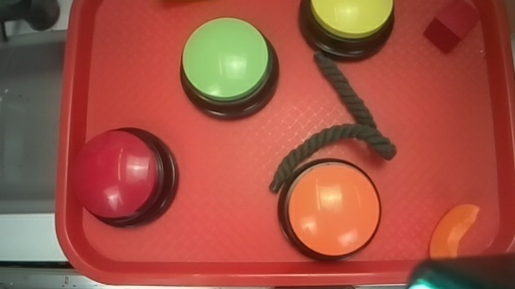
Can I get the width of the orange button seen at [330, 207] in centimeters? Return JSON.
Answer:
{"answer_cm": 8.1}
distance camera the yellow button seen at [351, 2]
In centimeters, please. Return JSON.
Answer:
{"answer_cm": 27.3}
